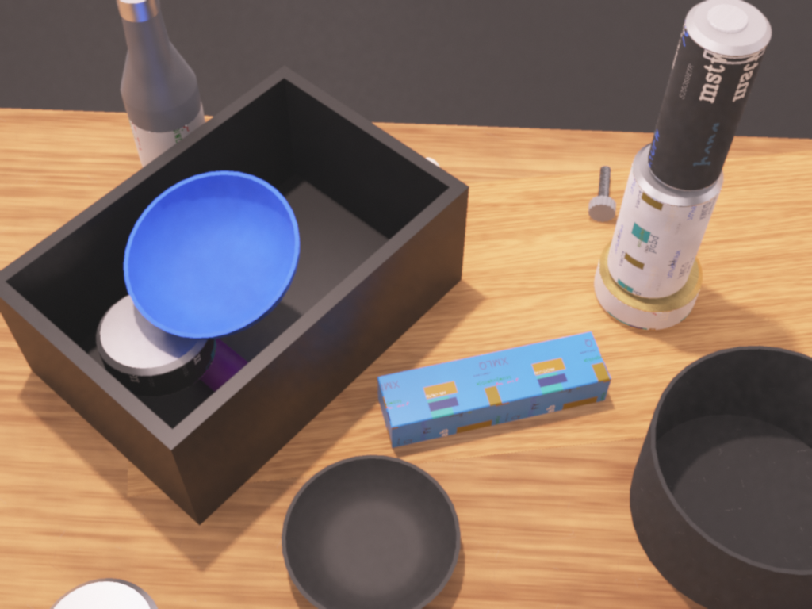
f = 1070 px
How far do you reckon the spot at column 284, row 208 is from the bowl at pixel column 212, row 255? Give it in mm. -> 74
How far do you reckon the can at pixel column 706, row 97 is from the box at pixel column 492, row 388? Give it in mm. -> 266
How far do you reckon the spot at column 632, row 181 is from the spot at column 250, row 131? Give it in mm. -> 317
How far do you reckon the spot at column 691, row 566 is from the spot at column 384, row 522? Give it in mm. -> 218
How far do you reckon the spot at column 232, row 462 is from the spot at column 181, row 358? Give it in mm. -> 84
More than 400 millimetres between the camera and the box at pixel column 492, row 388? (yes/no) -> yes
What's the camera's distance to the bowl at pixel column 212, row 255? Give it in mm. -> 819
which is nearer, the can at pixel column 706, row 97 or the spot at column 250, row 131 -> can at pixel column 706, row 97
